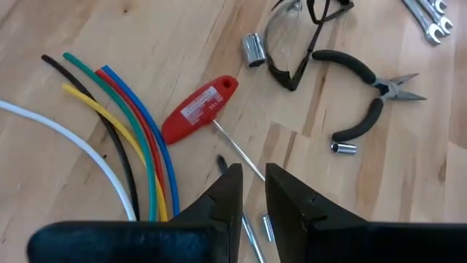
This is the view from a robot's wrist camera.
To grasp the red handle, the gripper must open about 2.6 centimeters.
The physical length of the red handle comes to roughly 7.6 centimeters.
